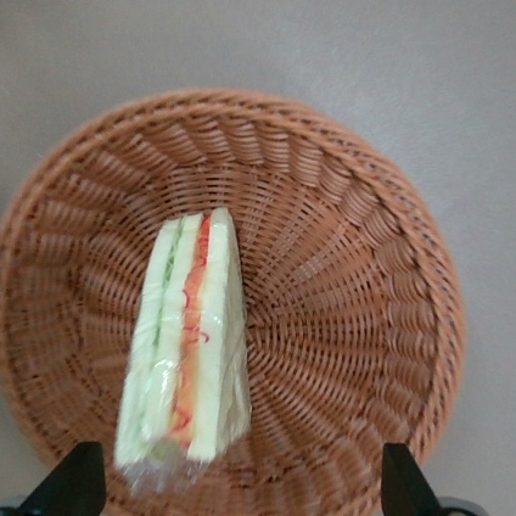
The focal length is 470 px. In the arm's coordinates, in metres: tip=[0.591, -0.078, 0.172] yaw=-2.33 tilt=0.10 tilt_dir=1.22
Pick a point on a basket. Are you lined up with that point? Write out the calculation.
Basket: pixel (309, 323)
Going straight down, the gripper lands at: (283, 327)
Error right in the image ≈ 0.018 m
Error up in the image ≈ 0.003 m
Image right, in the arm's axes = (cos(yaw), sin(yaw)) = (cos(-2.33), sin(-2.33)) = (-0.688, -0.725)
Image up, in the arm's axes = (-sin(yaw), cos(yaw)) = (0.725, -0.688)
Move = error right × image right + error up × image up = 0.018 × (-0.688, -0.725) + 0.003 × (0.725, -0.688) = (-0.010, -0.015) m
Target = tip + move = (0.591, -0.078) + (-0.010, -0.015) = (0.581, -0.093) m
Length of the move = √((-0.010)² + (-0.015)²) = 0.018 m
Lined up (within 0.02 m)? 0.018 < 0.02, so yes
